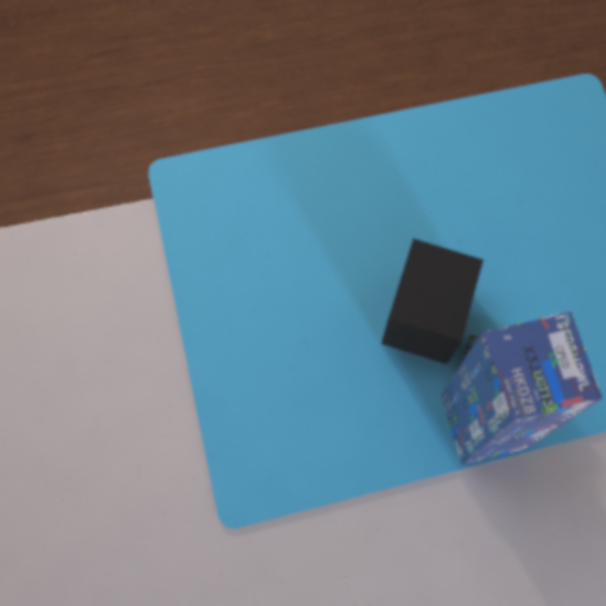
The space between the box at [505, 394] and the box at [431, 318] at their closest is 24 mm.
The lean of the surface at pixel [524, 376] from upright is 90 degrees.
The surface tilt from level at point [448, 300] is 0 degrees.
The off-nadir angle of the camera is 19 degrees.
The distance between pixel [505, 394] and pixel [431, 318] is 143 mm.
